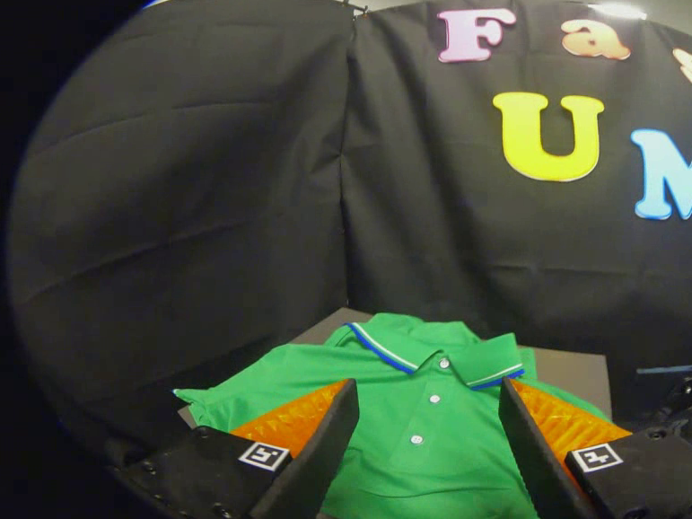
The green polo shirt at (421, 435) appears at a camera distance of 17.9 centimeters.
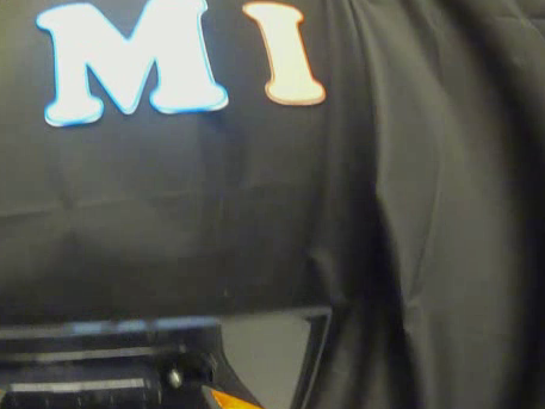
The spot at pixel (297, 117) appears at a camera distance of 88.7 centimeters.
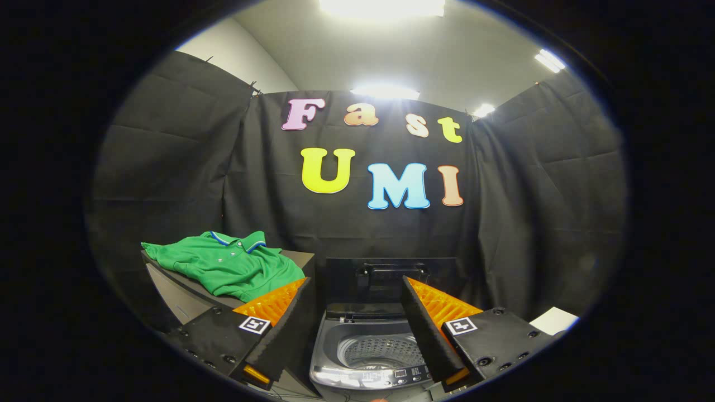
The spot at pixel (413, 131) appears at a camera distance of 111.9 centimeters.
